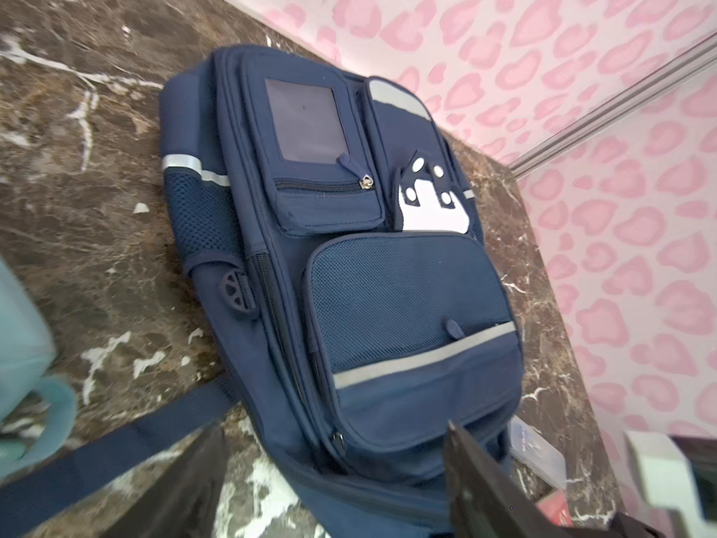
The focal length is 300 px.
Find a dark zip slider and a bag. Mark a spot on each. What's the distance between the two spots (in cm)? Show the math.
Dark zip slider: at (347, 161), depth ≈ 29.2 cm
Bag: at (340, 271), depth ≈ 24.3 cm
Difference in the image plane ≈ 10.0 cm
Depth difference = 29.2 − 24.3 = 4.9 cm
Distance = √(difference in the image plane² + depth difference²) = √(10.0² + 4.9²) = 11.1 cm
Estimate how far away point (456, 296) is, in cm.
30.2
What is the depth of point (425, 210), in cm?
32.8
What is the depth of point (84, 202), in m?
0.216
